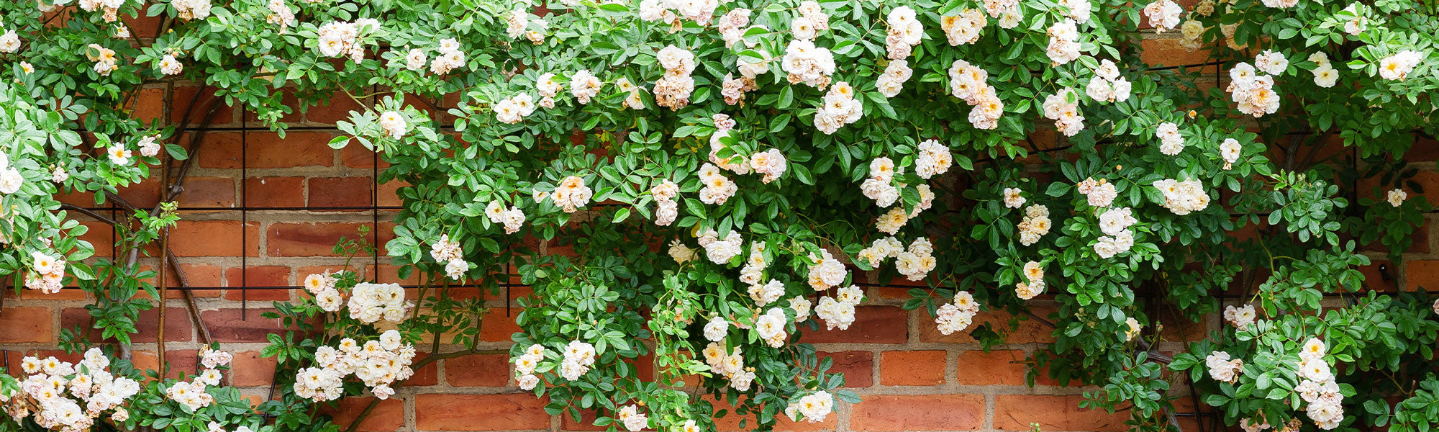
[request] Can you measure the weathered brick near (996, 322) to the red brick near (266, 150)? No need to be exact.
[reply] 1.2 m
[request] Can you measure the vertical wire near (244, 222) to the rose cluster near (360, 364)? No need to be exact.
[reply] 0.3 m
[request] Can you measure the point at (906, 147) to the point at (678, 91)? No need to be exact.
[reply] 0.3 m
